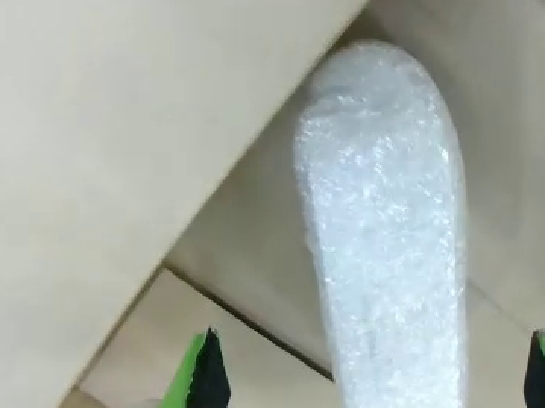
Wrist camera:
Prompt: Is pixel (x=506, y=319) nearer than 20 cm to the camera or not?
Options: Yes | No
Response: No

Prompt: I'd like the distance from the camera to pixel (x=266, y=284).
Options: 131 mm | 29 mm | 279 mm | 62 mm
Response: 279 mm

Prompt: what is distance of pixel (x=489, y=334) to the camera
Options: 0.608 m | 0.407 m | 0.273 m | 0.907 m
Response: 0.273 m

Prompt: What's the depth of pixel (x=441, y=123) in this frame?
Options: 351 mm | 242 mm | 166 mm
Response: 166 mm

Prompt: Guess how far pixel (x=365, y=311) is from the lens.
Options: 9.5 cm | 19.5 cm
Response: 19.5 cm

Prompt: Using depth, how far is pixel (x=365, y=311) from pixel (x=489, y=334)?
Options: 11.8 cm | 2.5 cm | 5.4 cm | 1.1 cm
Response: 11.8 cm

